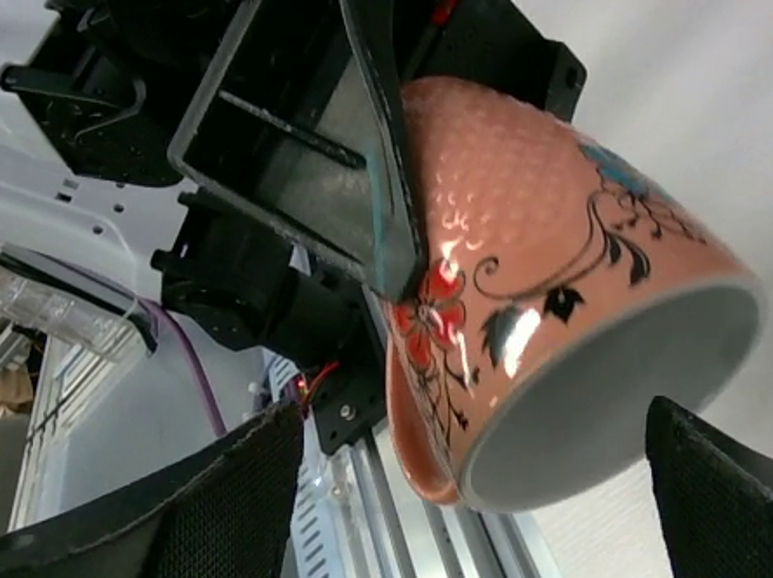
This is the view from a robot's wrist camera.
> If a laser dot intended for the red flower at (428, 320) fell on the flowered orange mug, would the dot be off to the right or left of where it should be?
right
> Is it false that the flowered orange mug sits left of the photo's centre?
yes
